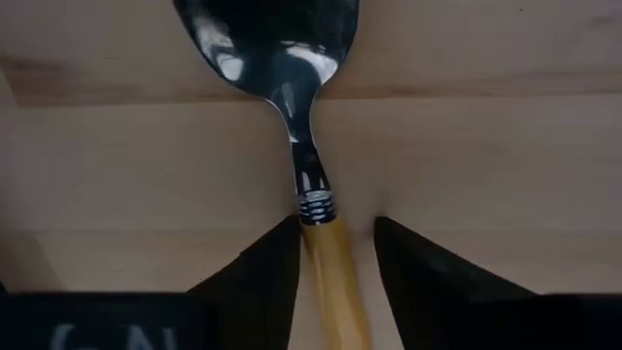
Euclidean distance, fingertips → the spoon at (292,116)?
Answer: approx. 4.5 centimeters
